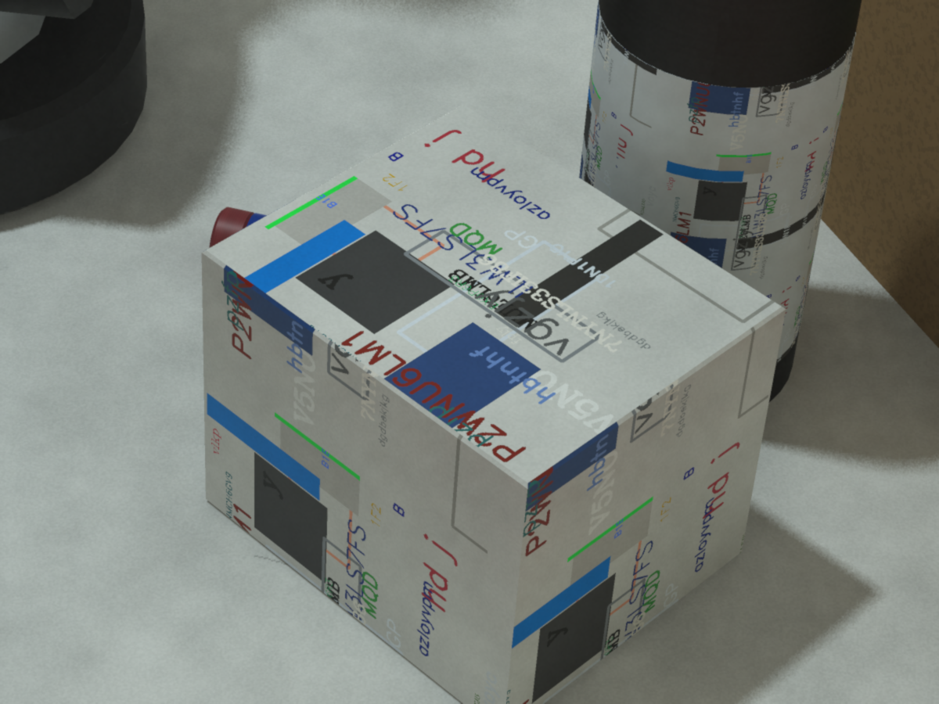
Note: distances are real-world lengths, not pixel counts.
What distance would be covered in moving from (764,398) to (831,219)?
6.22 inches

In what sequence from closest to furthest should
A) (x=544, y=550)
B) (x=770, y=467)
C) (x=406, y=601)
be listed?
(x=544, y=550) → (x=406, y=601) → (x=770, y=467)

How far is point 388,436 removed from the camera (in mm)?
619

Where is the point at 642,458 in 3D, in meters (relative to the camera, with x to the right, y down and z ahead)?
(0.041, 0.026, 0.622)

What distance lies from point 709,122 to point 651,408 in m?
0.090

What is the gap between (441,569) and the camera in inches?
24.76

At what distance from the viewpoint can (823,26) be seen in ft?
2.131

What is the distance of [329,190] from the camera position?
661mm

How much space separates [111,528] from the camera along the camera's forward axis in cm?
69.1

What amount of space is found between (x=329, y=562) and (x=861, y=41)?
0.228 m

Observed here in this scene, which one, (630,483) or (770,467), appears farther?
(770,467)

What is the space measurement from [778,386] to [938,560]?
0.074 m

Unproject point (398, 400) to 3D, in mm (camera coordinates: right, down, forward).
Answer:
(-17, 11, 608)

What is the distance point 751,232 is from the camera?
0.687 m

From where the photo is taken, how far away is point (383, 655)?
2.174 ft

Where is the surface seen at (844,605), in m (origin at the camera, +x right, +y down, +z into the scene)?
(0.099, 0.067, 0.685)

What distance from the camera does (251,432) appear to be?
665 millimetres

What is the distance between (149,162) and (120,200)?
0.068ft

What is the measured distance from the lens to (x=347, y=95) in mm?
840

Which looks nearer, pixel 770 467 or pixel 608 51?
pixel 608 51

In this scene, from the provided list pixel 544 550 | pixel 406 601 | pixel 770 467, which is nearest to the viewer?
pixel 544 550

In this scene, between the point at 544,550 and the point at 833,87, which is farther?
the point at 833,87

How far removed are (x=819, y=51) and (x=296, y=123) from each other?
0.736ft
